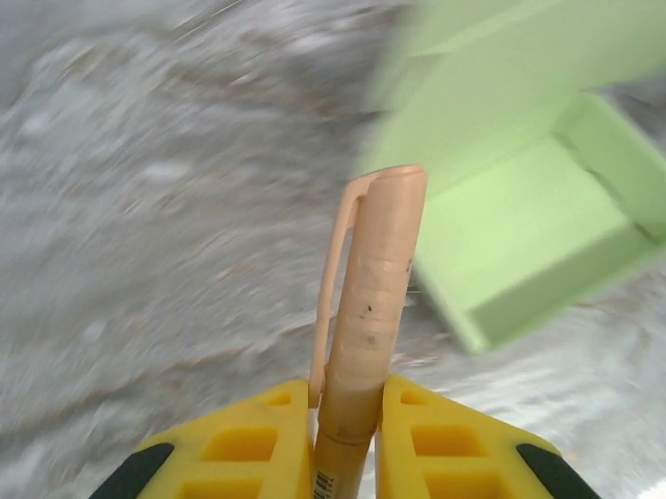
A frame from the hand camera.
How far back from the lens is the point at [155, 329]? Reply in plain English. In camera coordinates, the point at [155, 329] has a depth of 0.247 meters.
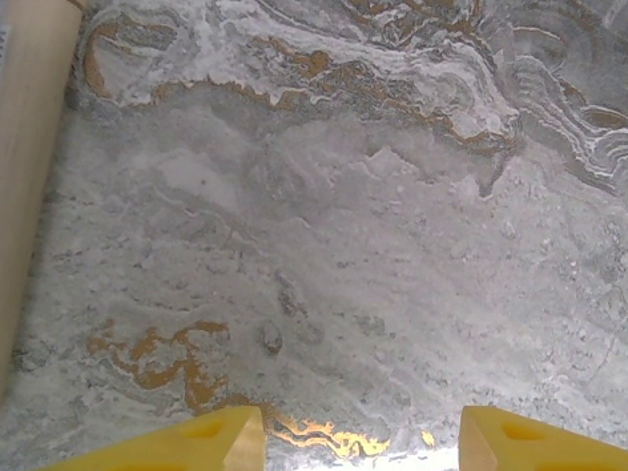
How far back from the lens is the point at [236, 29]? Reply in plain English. In camera coordinates, the point at [236, 29] has a depth of 0.113 meters.
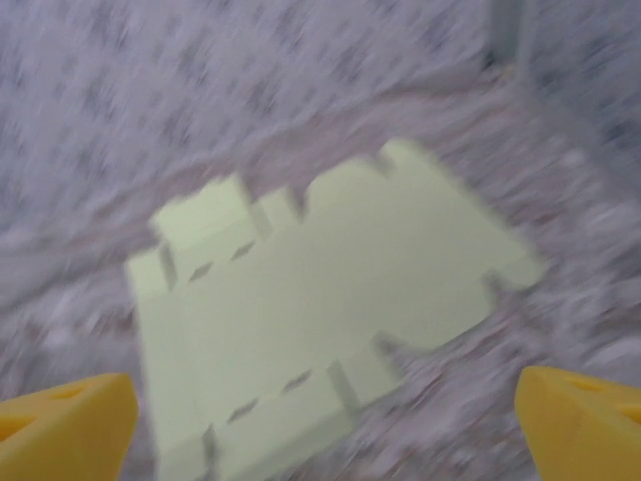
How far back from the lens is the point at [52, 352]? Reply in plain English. In camera coordinates, the point at [52, 352] has a depth of 0.368 meters.
